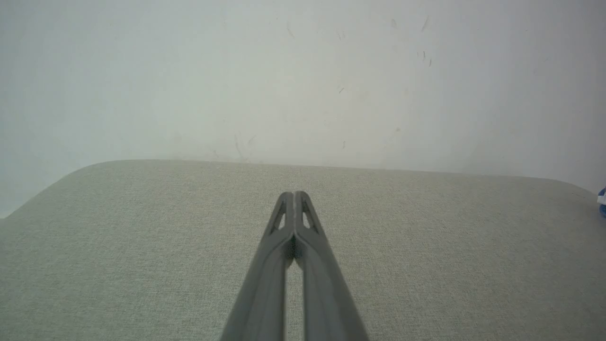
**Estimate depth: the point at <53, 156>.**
23 in

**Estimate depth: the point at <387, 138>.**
23 in

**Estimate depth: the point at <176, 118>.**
21 in

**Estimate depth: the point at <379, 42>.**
18 in

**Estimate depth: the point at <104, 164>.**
17 in

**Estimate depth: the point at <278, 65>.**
19 in

